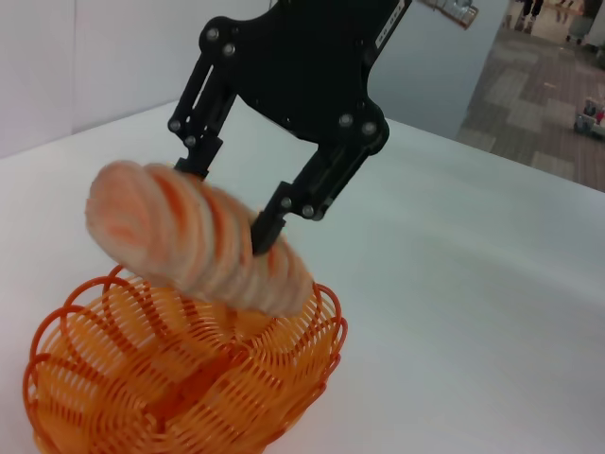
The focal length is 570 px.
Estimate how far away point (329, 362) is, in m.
0.295
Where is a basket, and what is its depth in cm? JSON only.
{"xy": [146, 369], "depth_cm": 30.2}
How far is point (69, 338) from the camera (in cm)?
27.5
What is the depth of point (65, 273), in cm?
37.2
